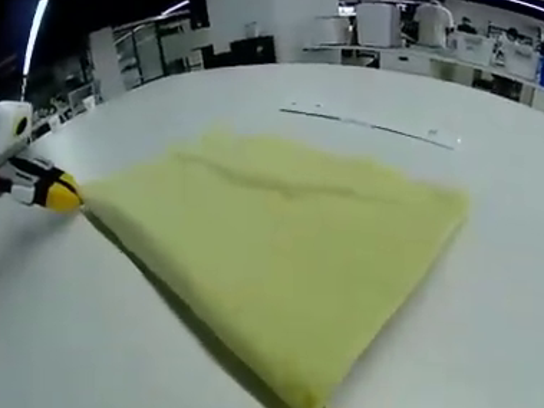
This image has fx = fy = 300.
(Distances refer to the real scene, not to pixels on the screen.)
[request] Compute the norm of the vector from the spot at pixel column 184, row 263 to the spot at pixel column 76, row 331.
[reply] Roughly 9.3 cm.
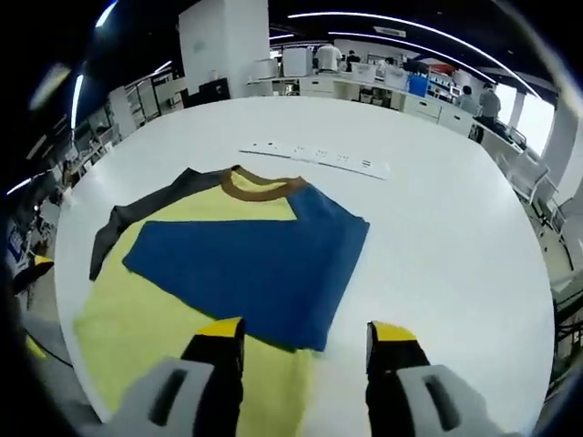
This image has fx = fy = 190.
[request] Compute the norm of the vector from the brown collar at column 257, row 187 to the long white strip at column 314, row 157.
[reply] Roughly 13.0 cm.
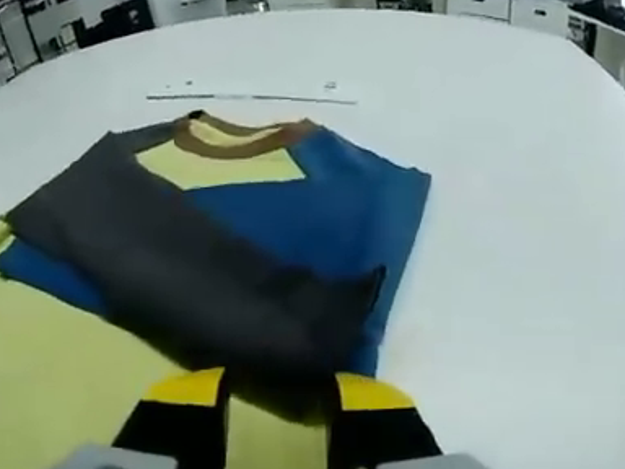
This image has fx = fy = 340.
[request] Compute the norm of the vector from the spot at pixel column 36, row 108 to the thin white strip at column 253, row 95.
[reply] Roughly 55.5 cm.
